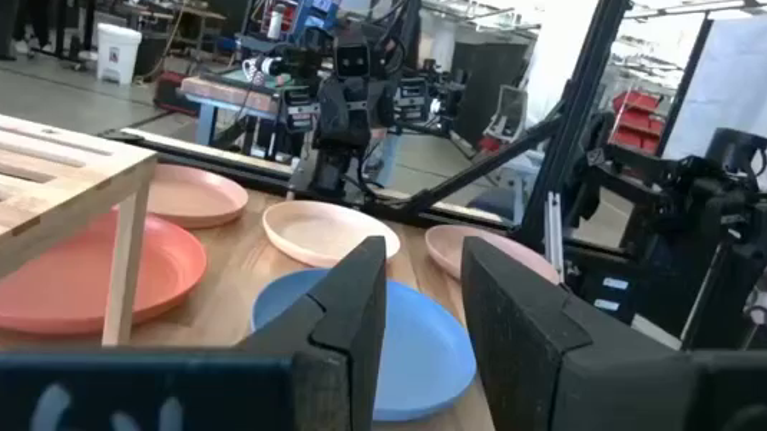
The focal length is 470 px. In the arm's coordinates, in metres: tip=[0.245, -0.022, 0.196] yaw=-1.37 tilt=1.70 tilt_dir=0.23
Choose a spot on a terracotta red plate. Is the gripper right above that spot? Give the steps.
Terracotta red plate: at (48, 301)
Going straight down, the gripper lands: below the image
Offset right in the image ≈ -0.246 m
Offset up in the image ≈ 0.245 m
Image right, in the arm's axes = (cos(yaw), sin(yaw)) = (cos(-1.37), sin(-1.37)) = (0.199, -0.980)
Image up, in the arm's axes = (-sin(yaw), cos(yaw)) = (0.980, 0.199)
Move = offset right · image right + offset up · image up = -0.246 · (0.199, -0.980) + 0.245 · (0.980, 0.199) = (0.191, 0.290) m
New position = tip + move = (0.245, -0.022) + (0.191, 0.290) = (0.436, 0.268) m
Length of the move = √(0.191² + 0.290²) = 0.347 m
Lined up (within 0.02 m)? 0.347 ≥ 0.02, so no
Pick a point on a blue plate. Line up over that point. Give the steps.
Blue plate: at (427, 371)
Going straight down, the gripper lands: below the image
Offset right in the image ≈ 0.077 m
Offset up in the image ≈ 0.260 m
Image right, in the arm's axes = (cos(yaw), sin(yaw)) = (cos(-1.37), sin(-1.37)) = (0.199, -0.980)
Image up, in the arm's axes = (-sin(yaw), cos(yaw)) = (0.980, 0.199)
Move = offset right · image right + offset up · image up = 0.077 · (0.199, -0.980) + 0.260 · (0.980, 0.199) = (0.270, -0.024) m
New position = tip + move = (0.245, -0.022) + (0.270, -0.024) = (0.515, -0.046) m
Length of the move = √(0.270² + (-0.024)²) = 0.271 m
Already lined up (within 0.02 m)? 0.271 ≥ 0.02, so no
